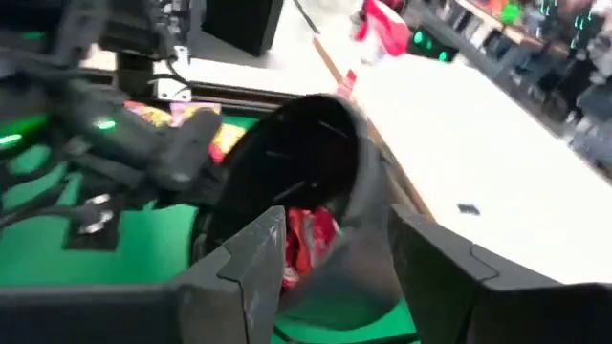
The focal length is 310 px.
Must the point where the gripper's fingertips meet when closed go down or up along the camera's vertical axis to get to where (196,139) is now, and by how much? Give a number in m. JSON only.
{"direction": "up", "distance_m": 0.038}

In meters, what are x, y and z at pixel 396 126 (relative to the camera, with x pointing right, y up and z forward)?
(0.205, 0.099, 0.699)

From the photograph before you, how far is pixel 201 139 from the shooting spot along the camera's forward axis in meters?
0.20

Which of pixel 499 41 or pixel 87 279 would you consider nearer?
pixel 87 279

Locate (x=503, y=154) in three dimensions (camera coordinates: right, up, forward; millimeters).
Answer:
(507, 41, 789)

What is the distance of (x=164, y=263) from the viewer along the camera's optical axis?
0.35 metres

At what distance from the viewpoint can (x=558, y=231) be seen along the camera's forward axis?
62.1 centimetres

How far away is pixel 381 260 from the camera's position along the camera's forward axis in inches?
7.53

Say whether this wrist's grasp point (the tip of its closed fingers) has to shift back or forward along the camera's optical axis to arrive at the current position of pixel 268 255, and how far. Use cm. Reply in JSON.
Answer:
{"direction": "back", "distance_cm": 3.1}

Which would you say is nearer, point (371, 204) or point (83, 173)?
point (371, 204)

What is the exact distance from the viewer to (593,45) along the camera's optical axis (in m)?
3.08

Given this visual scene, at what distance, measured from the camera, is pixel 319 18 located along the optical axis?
3.38m

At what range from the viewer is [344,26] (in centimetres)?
344.9

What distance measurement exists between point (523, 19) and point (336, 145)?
388.0 centimetres

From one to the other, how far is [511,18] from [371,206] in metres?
3.93

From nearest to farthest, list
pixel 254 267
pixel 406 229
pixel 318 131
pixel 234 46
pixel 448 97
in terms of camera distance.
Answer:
pixel 254 267 < pixel 406 229 < pixel 318 131 < pixel 448 97 < pixel 234 46

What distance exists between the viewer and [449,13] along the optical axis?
3354 mm

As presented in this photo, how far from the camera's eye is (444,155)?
0.68 meters

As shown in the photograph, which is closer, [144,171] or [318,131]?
[144,171]

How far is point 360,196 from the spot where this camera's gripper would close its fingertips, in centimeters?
6.4

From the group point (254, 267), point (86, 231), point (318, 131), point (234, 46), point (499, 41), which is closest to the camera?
point (254, 267)

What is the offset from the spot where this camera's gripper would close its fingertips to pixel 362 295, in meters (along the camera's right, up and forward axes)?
(0.025, -0.059, 0.082)

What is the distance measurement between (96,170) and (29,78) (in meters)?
0.07

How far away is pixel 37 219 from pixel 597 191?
3.877 ft

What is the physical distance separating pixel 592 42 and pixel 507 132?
3347 mm

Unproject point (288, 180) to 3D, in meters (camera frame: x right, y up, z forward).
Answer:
(-0.018, -0.010, 0.322)

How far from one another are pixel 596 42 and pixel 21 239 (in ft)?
14.45
